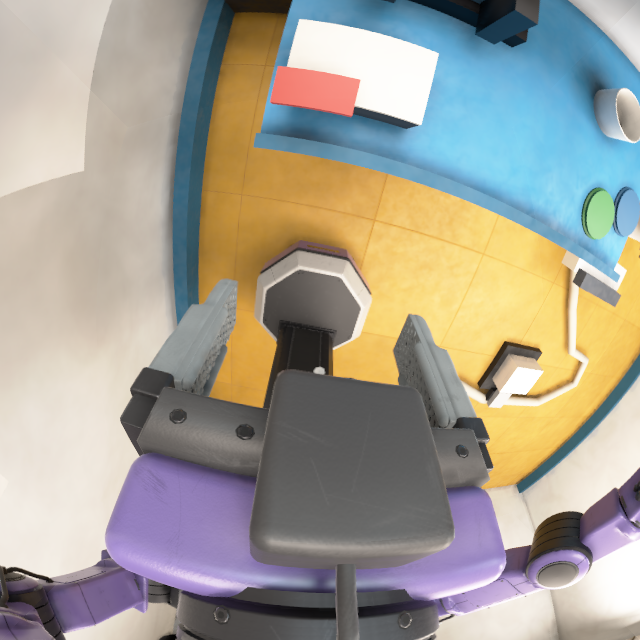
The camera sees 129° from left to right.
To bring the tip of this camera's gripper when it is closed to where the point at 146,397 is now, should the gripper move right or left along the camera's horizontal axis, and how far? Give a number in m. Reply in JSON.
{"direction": "left", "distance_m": 0.054}

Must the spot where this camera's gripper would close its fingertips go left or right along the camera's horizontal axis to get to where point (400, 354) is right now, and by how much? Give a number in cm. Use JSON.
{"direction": "right", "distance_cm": 4.5}

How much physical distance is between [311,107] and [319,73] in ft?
0.12

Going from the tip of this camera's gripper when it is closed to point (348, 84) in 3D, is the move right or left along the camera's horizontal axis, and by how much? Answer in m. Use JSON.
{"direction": "right", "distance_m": 0.026}

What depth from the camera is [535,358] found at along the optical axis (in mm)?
1566

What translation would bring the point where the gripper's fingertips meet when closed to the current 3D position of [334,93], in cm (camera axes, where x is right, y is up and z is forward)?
(1.3, 21.2, 5.1)

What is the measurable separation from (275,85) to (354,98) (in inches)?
3.01

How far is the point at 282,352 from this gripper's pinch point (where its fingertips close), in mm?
912

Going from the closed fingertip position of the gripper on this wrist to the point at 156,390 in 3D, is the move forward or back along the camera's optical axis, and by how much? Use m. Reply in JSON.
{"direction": "back", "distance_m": 0.082}

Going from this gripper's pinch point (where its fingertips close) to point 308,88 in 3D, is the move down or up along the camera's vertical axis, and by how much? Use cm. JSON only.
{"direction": "up", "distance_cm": 21.7}

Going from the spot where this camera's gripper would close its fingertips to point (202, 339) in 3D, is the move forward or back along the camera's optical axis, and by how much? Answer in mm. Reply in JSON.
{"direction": "back", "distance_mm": 55}

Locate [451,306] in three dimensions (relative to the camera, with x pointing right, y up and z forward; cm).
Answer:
(71.1, 7.3, 142.8)

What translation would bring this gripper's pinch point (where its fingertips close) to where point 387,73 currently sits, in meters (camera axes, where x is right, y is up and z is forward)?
(0.073, 0.268, 0.065)

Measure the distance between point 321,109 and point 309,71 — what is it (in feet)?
0.14

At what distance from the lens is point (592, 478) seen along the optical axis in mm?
1813

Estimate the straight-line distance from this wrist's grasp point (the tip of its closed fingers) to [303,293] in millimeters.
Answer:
982

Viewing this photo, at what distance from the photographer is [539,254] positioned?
122.3cm

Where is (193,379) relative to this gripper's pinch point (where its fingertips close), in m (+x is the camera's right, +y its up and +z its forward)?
(-0.043, -0.021, -0.070)

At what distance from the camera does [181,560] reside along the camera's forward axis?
3.5 centimetres

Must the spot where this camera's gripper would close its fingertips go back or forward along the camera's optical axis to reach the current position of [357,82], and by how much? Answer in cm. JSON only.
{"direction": "forward", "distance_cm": 4.3}
